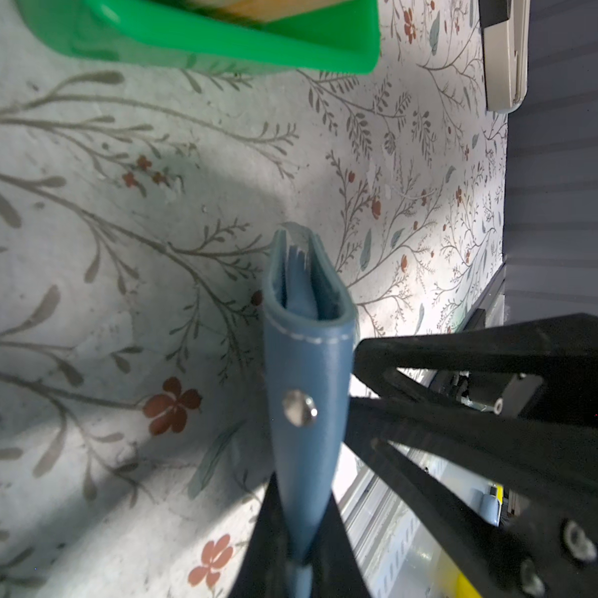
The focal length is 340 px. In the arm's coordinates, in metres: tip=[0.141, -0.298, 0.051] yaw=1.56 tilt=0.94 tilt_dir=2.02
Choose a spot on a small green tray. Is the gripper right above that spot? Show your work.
Small green tray: at (142, 32)
Where the gripper would land: (205, 446)
Gap right in the picture ≈ -0.040 m
Gap up in the picture ≈ 0.094 m
Picture right, in the arm's axes = (cos(yaw), sin(yaw)) = (cos(1.56), sin(1.56)) = (0.011, 1.000)
Picture up, in the arm's axes = (-sin(yaw), cos(yaw)) = (-1.000, 0.011)
Move = gap right · picture right + gap up · picture up = -0.040 · (0.011, 1.000) + 0.094 · (-1.000, 0.011) = (-0.094, -0.039) m
Goal = tip + move = (0.141, -0.298) + (-0.094, -0.039) = (0.047, -0.337) m
Distance to move = √((-0.094)² + (-0.039)²) = 0.102 m
Lined up (within 0.02 m)? 0.102 ≥ 0.02, so no
